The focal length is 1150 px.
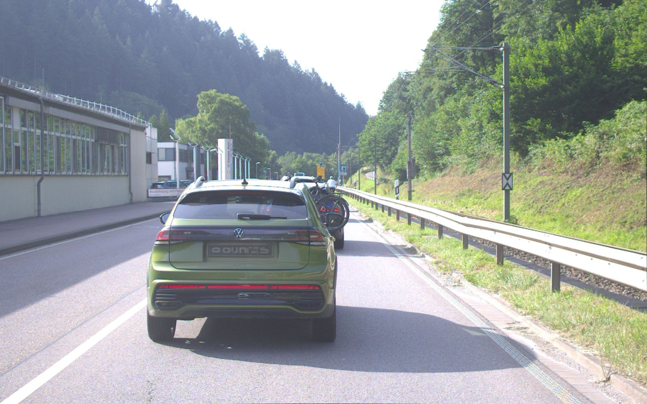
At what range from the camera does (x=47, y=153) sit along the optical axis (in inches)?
1546

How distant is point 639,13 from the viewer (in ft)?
248

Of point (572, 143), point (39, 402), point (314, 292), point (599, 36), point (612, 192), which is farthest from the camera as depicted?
point (599, 36)

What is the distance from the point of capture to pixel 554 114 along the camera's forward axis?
73720 mm

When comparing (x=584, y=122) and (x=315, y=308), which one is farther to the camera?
(x=584, y=122)

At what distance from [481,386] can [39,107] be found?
31.0 metres

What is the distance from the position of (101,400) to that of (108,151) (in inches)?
1724

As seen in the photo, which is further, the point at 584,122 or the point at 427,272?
the point at 584,122

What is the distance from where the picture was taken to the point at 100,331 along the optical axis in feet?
37.8

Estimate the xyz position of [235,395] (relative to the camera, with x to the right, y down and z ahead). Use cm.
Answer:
(-62, 141, 831)

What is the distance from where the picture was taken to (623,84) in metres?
72.8

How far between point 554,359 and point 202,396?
3.29 m

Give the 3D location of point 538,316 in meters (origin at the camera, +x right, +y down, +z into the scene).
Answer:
(2.30, 1.25, 12.23)

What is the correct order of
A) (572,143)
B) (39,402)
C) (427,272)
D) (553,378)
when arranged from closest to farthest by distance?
1. (39,402)
2. (553,378)
3. (427,272)
4. (572,143)

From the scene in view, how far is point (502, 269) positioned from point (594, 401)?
937cm

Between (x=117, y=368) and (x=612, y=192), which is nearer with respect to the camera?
(x=117, y=368)

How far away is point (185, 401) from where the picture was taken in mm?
8056

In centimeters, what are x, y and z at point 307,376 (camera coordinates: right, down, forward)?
(-11, 141, 917)

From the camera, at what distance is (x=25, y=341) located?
10.7 metres

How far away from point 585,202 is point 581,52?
23.4m

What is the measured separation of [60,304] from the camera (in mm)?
13956

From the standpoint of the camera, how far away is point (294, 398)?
26.8ft

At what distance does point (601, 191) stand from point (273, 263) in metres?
44.4
